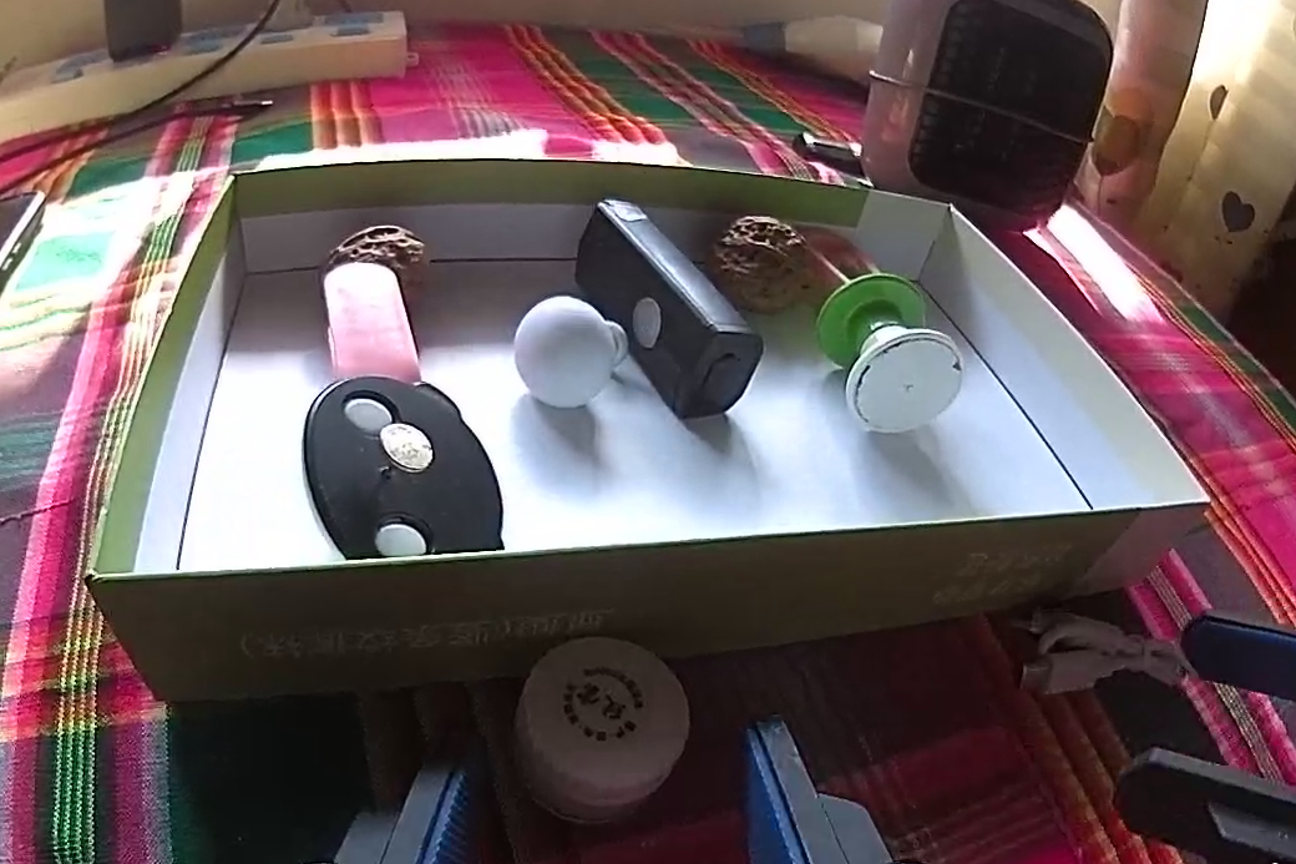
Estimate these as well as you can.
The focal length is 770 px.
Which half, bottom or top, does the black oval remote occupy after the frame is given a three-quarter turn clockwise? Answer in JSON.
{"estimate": "bottom"}
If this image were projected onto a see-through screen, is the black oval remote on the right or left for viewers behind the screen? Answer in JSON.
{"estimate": "right"}
